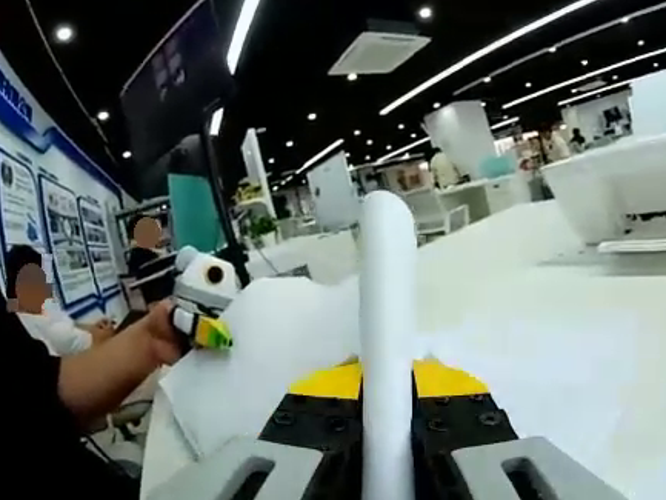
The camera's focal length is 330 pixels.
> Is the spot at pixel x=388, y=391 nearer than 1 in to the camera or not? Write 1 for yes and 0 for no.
0
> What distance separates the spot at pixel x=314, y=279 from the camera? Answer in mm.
2194 mm
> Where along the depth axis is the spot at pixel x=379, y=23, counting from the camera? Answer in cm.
261.4 cm
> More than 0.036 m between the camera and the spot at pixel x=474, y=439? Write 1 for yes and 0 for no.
1
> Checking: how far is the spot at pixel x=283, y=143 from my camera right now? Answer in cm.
556.9 cm
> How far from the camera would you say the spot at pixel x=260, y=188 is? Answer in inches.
141.9 in
